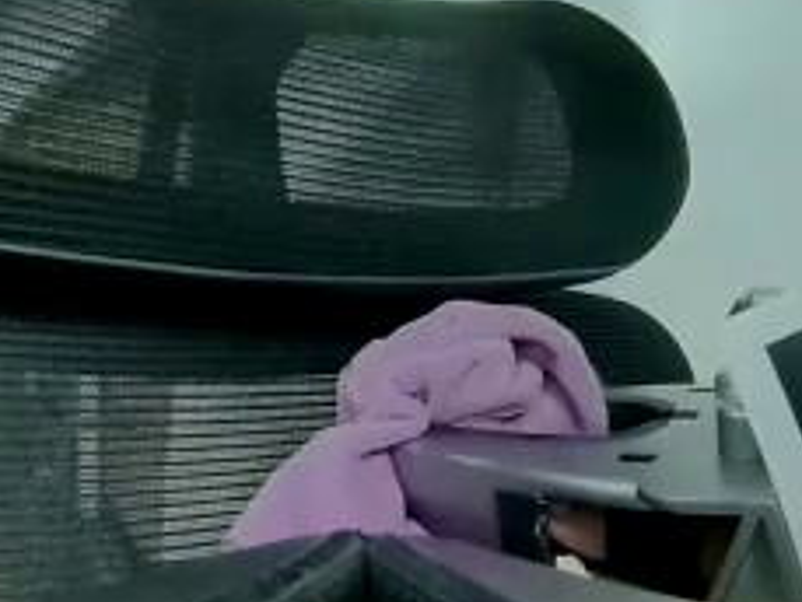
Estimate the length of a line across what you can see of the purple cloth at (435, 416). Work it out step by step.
True size: about 12.8 cm
Endpoints: (235, 526), (576, 340)
Apparent size = sqrt((576 - 235)^2 + (526 - 340)^2) = 388 px
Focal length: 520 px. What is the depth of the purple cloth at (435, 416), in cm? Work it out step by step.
Depth = focal length * true size / apparent size = 520 * 12.8 / 388 = 17.2 cm
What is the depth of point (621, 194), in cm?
21.4
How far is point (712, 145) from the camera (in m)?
0.356
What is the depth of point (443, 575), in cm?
8.7
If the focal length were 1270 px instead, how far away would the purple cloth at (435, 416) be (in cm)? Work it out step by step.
Depth = focal length * true size / apparent size = 1270 * 12.8 / 388 = 41.9 cm
